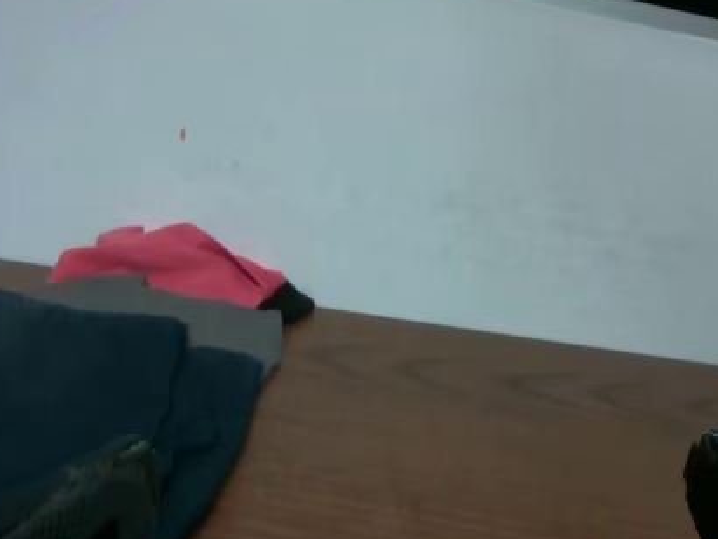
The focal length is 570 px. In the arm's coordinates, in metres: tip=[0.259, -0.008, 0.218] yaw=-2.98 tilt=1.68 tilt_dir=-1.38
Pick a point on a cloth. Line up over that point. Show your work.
Cloth: pixel (232, 328)
Spot straight below the gripper: below the image
Gap right in the image ≈ -0.137 m
Gap up in the image ≈ 0.380 m
Image right, in the arm's axes = (cos(yaw), sin(yaw)) = (cos(-2.98), sin(-2.98)) = (-0.987, -0.161)
Image up, in the arm's axes = (-sin(yaw), cos(yaw)) = (0.161, -0.987)
Move = gap right · image right + gap up · image up = -0.137 · (-0.987, -0.161) + 0.380 · (0.161, -0.987) = (0.196, -0.353) m
Goal = tip + move = (0.259, -0.008) + (0.196, -0.353) = (0.455, -0.361) m
Length of the move = √(0.196² + (-0.353)²) = 0.404 m
Lined up before the move (within 0.02 m)? 0.404 ≥ 0.02, so no
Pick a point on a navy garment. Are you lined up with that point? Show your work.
Navy garment: pixel (11, 381)
Spot straight below the gripper: below the image
Gap right in the image ≈ -0.240 m
Gap up in the image ≈ 0.243 m
Image right, in the arm's axes = (cos(yaw), sin(yaw)) = (cos(-2.98), sin(-2.98)) = (-0.987, -0.161)
Image up, in the arm's axes = (-sin(yaw), cos(yaw)) = (0.161, -0.987)
Move = gap right · image right + gap up · image up = -0.240 · (-0.987, -0.161) + 0.243 · (0.161, -0.987) = (0.276, -0.201) m
Goal = tip + move = (0.259, -0.008) + (0.276, -0.201) = (0.535, -0.209) m
Length of the move = √(0.276² + (-0.201)²) = 0.341 m
Lined up (within 0.02 m)? 0.341 ≥ 0.02, so no
